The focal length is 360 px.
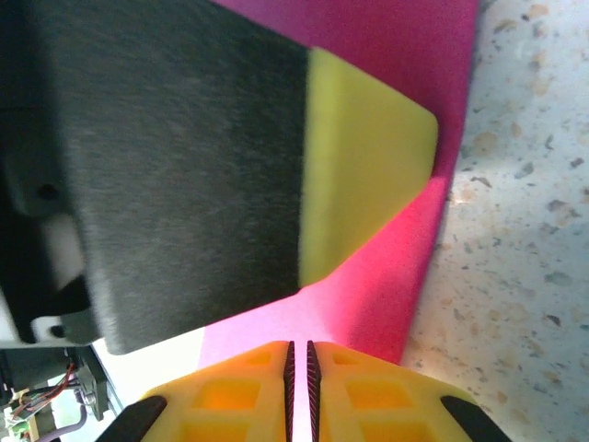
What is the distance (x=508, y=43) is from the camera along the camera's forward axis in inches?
2.53

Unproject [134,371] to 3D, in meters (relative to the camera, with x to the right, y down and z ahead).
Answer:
(-0.127, 0.115, 0.281)

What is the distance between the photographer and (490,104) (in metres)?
0.07

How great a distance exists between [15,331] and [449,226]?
0.09 metres

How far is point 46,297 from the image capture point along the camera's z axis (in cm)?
6.4

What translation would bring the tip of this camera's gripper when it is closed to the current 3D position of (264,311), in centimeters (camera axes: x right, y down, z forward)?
(-1.3, -0.2, 4.2)

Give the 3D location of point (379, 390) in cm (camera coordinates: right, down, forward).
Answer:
(1.7, 3.3, 7.1)

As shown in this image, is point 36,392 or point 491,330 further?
point 36,392

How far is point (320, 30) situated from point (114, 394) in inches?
15.31

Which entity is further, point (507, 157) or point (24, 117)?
point (507, 157)

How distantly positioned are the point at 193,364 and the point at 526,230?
17.6cm

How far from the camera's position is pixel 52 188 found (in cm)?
5.3

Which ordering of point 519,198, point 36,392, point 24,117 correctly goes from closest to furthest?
point 24,117 → point 519,198 → point 36,392

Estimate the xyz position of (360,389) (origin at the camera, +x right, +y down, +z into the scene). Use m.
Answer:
(0.013, 0.032, 0.070)

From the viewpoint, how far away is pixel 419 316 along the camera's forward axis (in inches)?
3.47

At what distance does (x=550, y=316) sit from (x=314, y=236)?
50 mm

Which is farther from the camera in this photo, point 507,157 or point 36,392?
point 36,392

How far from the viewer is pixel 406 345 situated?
92 millimetres

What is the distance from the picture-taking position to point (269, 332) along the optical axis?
135mm

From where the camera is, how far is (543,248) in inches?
2.61

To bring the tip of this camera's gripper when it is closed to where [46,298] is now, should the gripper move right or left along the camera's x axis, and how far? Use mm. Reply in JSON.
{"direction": "left", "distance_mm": 46}

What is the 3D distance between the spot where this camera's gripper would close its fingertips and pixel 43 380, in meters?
0.41

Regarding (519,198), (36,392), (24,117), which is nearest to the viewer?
(24,117)

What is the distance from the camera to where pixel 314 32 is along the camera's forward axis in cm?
9.5

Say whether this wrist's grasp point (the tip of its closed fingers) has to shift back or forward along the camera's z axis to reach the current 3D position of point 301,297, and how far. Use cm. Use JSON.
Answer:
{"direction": "forward", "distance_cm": 2.5}

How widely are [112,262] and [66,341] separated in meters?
0.03
